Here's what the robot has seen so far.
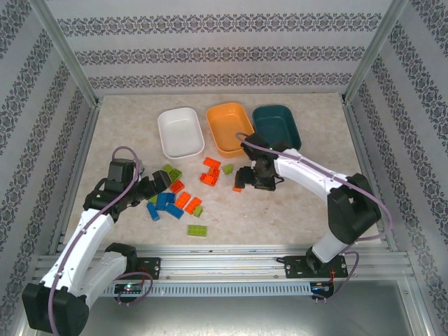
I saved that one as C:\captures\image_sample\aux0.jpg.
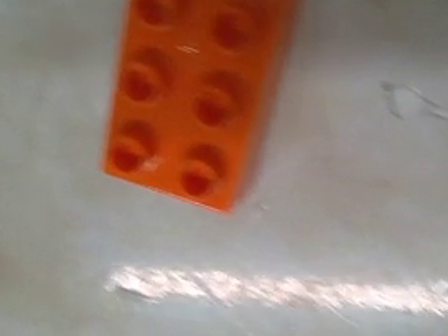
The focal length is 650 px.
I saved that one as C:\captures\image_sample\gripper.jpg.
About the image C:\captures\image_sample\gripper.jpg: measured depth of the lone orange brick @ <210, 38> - 5.1 in.
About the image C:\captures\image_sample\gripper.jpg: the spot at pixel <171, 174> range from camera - 5.7 in.
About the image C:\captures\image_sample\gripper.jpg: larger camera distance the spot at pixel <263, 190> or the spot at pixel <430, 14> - The spot at pixel <263, 190>.
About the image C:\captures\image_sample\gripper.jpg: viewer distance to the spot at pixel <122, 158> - 5.7 in.
